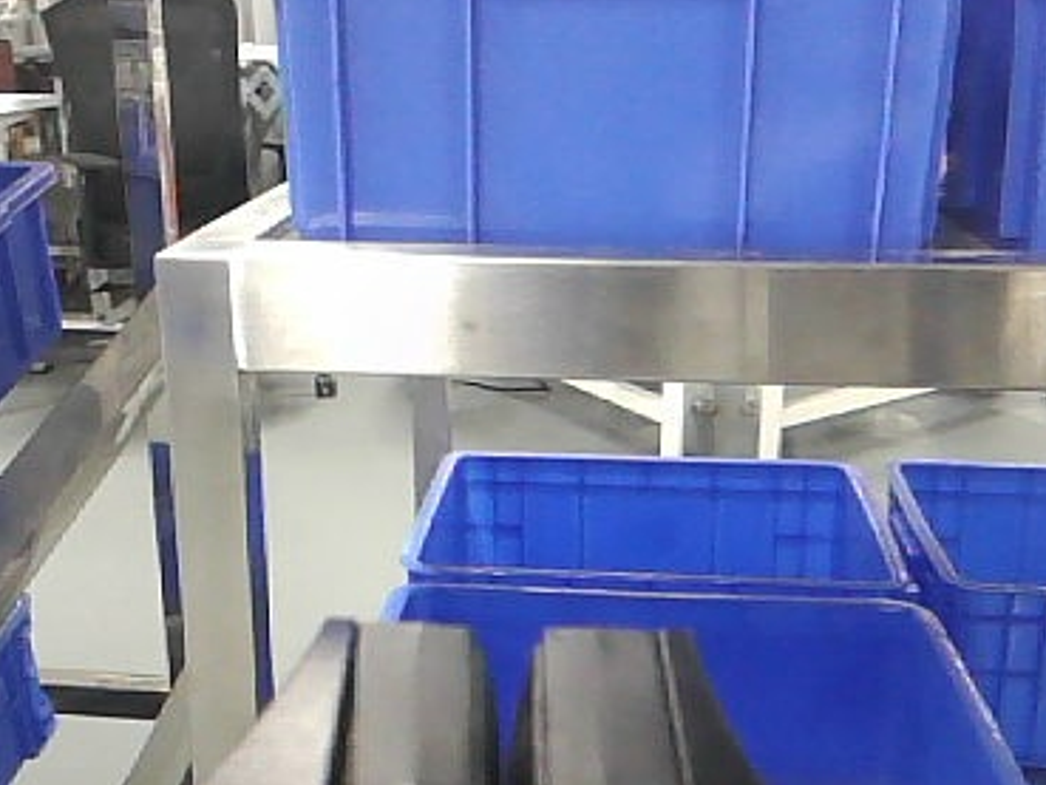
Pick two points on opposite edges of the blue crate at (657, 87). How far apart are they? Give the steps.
Actual span ≈ 31.6 cm
Endpoints: (287, 87), (948, 87)
Apparent span = 948 - 287 = 661 px
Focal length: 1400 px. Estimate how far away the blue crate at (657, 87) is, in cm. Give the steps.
Distance from the camera = focal length × actual span / apparent span = 1400 × 31.6 / 661 = 66.9 cm
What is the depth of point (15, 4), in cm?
95.2
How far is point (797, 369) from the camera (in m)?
0.64
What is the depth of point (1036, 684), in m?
1.13
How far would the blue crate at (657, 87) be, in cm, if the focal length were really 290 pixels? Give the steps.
Distance from the camera = focal length × actual span / apparent span = 290 × 31.6 / 661 = 13.9 cm
